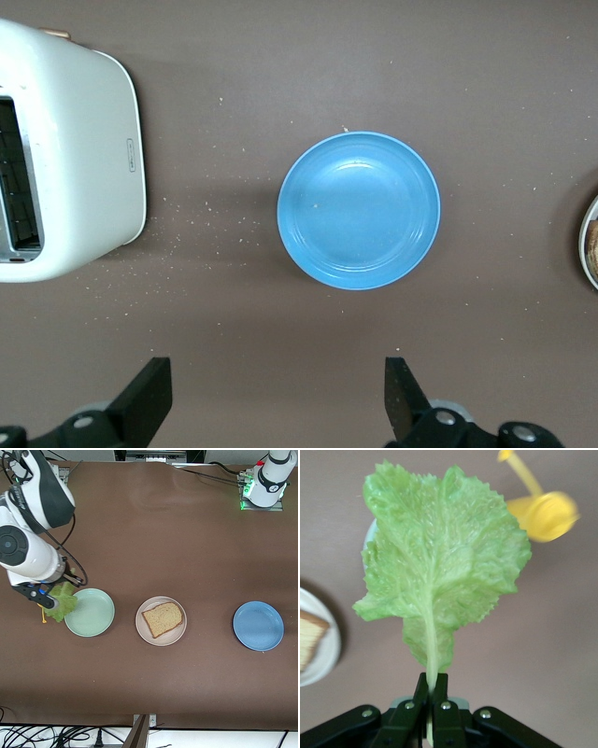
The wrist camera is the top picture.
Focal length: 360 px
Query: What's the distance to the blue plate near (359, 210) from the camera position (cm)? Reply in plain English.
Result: Approximately 46.0 centimetres.
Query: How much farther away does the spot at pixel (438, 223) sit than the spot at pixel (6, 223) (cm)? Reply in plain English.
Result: Around 12.8 centimetres deeper.
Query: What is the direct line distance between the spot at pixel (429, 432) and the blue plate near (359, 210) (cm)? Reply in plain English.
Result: About 37.3 centimetres apart.
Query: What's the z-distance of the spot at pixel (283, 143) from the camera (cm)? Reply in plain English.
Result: About 44.6 centimetres from the camera.
